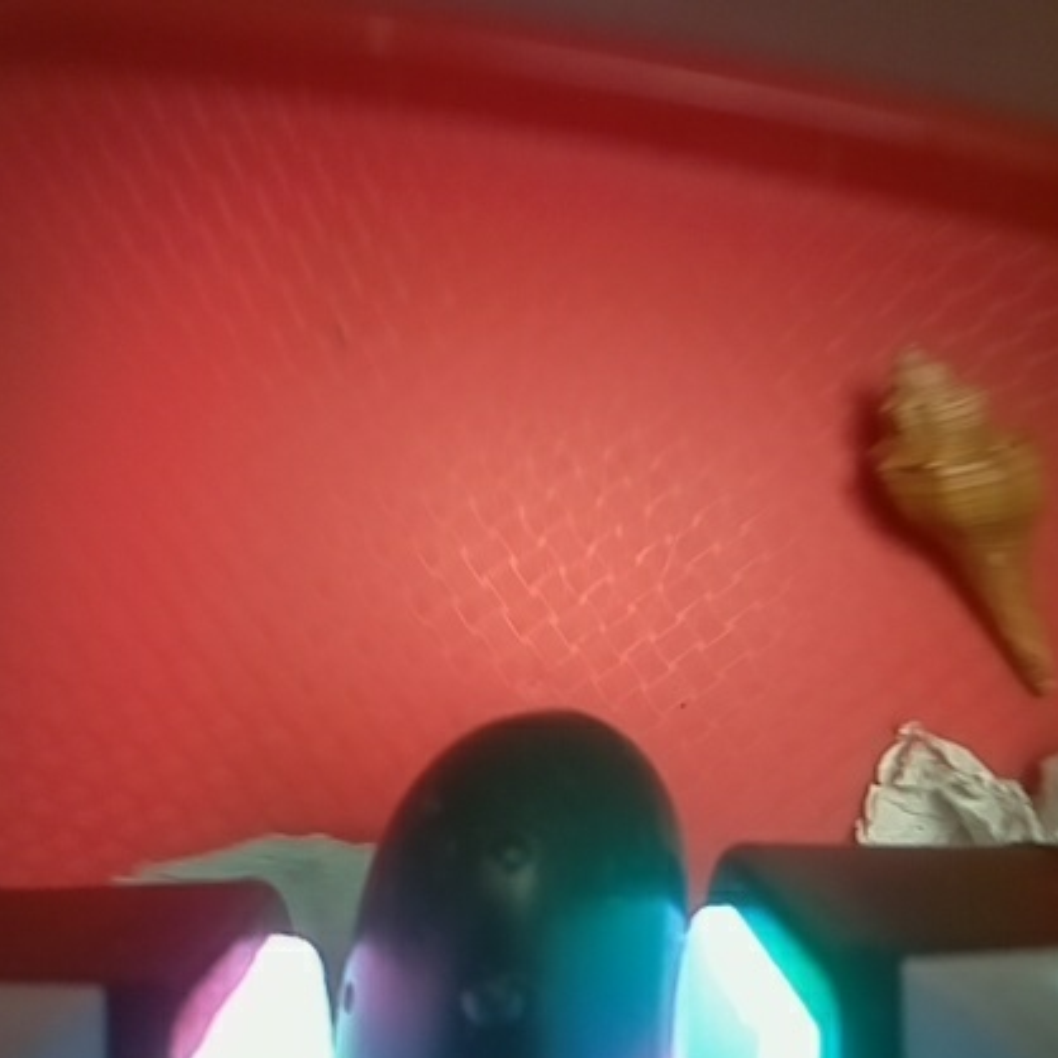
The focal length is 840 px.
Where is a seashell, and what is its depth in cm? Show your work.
Position in the image: (958, 479)
Edge pixels: (941, 548), (1042, 472)
Size in pixels = √((1042 - 941)² + (548 - 472)²) = 126 px
Physical size ≈ 2.4 cm
Depth = focal length · physical size / size in pixels = 840 · 2.4 / 126 = 16.0 cm
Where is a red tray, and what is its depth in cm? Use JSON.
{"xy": [272, 393], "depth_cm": 19.4}
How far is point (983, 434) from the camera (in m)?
0.166
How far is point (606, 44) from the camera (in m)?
0.183
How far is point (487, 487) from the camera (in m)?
0.192
